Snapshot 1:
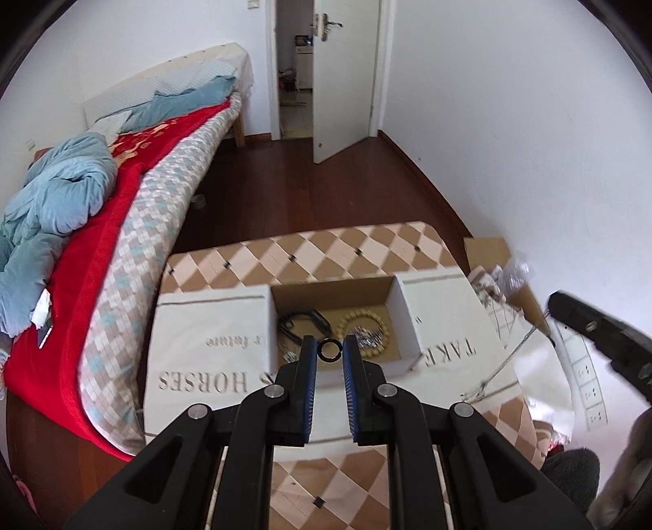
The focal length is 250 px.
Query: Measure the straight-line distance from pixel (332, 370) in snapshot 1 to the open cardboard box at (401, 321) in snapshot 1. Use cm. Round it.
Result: 12
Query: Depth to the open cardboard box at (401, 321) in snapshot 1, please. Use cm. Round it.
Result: 32
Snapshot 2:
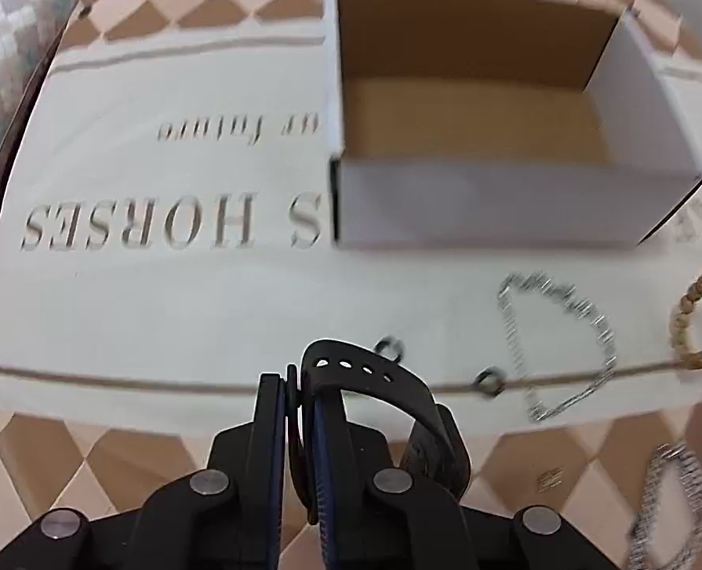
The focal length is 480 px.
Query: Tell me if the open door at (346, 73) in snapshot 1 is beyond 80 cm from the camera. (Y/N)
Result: Y
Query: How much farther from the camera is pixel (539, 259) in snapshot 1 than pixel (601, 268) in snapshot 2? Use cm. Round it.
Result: 42
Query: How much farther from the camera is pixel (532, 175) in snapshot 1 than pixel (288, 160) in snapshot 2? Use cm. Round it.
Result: 37
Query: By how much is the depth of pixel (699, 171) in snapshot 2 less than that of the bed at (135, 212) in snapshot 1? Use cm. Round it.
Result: 31
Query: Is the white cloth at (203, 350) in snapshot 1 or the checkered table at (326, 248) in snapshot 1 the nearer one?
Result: white cloth
